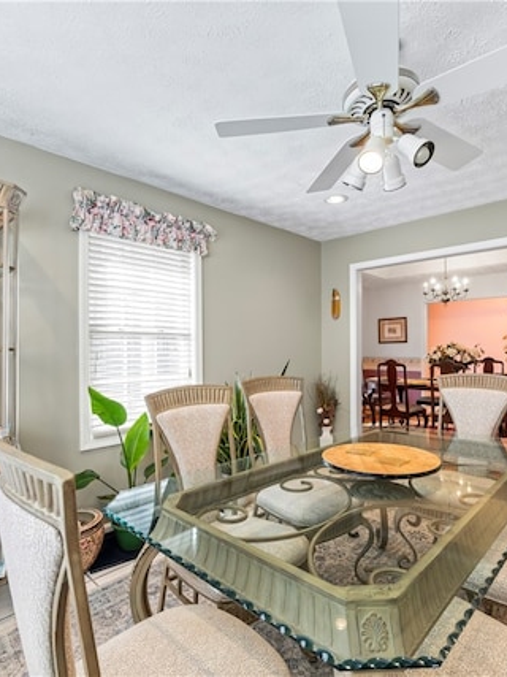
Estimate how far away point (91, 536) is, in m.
2.156
